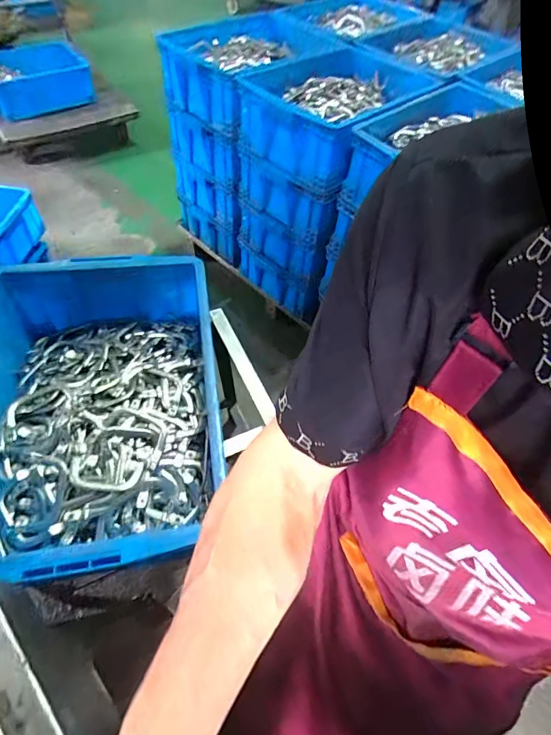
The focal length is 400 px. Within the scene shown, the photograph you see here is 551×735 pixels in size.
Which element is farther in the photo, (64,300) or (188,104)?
(188,104)

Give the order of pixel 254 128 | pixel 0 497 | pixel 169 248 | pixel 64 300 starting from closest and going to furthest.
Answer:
pixel 0 497 → pixel 64 300 → pixel 254 128 → pixel 169 248

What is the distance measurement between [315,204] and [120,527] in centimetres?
86.1

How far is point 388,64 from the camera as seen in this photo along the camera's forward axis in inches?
44.40

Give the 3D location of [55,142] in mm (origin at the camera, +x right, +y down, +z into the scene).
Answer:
(-1112, -1140, 2012)

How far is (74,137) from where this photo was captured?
2.00 meters

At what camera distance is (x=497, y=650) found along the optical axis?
397 mm

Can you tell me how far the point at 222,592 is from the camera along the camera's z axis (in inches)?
10.31

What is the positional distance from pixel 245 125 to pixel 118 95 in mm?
1251

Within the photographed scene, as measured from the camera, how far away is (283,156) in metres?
1.00

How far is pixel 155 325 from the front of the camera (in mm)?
787

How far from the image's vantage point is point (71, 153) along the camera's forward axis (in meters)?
2.13

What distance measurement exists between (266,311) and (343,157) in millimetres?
669

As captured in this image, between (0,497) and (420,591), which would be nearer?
(420,591)

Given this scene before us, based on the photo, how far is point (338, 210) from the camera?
104.0 cm

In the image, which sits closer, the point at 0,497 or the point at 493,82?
the point at 0,497

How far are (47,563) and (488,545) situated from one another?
438 mm

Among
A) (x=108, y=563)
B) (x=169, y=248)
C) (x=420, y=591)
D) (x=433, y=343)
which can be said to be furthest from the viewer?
(x=169, y=248)

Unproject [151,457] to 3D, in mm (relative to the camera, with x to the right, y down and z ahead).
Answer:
(-189, 137, 606)

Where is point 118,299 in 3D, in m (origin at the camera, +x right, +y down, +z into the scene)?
(-0.314, -0.136, 0.795)

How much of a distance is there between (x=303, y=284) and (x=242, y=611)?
3.566ft

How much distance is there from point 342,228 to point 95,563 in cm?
89.0

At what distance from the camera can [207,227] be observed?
4.911 ft
